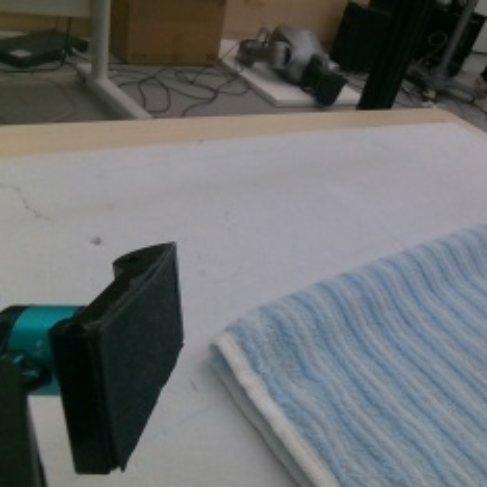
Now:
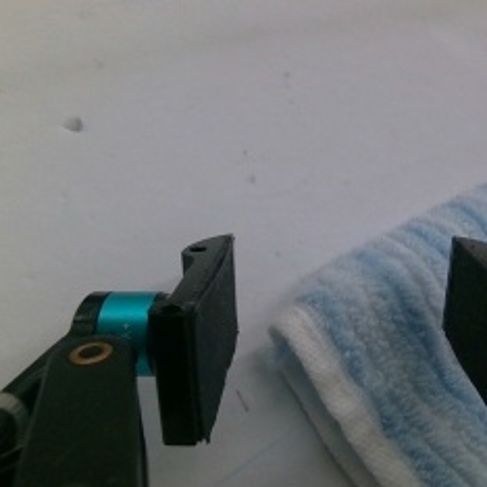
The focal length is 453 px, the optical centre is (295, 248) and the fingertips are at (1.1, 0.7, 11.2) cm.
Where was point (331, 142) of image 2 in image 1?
[253, 252]
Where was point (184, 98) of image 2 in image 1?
[162, 226]
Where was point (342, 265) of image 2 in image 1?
[252, 313]
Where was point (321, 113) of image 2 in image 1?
[248, 235]
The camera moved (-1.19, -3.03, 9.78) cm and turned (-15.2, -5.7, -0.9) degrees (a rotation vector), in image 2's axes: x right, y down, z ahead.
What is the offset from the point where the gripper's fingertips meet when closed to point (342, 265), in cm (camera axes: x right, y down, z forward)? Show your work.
Match in image 1: (252, 313)
Lens distortion: small
Corrected for the turn = (252, 313) rotated by (15.2, 5.7, 0.9) degrees = (297, 192)
Shift in y = 192 - 265 = -73 px
Pixels from centre = 192 - 248 = -56 px
Depth = (focal length * move down - pixels from centre * move ahead) / shift = (453 * (-3.03) - (-56) * 9.78) / (-73) = (-1372.59 - (-547.68)) / (-73) = -824.91 / (-73) = 11.3 cm
Right of the camera = (x - centre x) * depth / focal length = (342 - 295) * 11.3 / 453 = 1.2 cm
Down from the camera = (y - centre y) * depth / focal length = (265 - 248) * 11.3 / 453 = 0.4 cm
Offset = (right, down, depth) - fingertips = (1.2, 0.4, 11.3) - (1.1, 0.7, 11.2) = (0.1, -0.3, 0.1) cm
Is that point where the fingertips would close? yes
